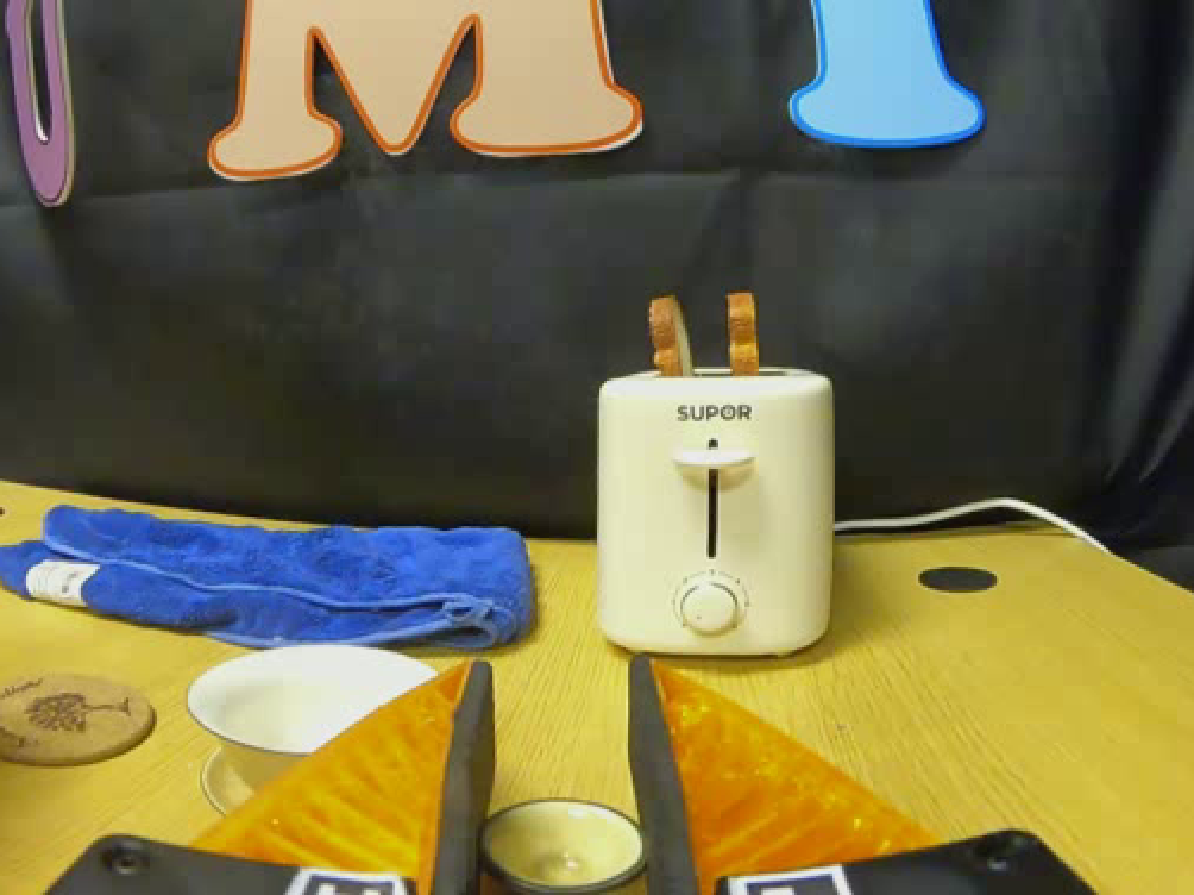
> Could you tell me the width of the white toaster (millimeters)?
about 125 mm
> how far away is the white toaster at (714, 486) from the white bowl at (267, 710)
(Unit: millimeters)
about 244 mm
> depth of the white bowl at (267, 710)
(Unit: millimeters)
about 222 mm
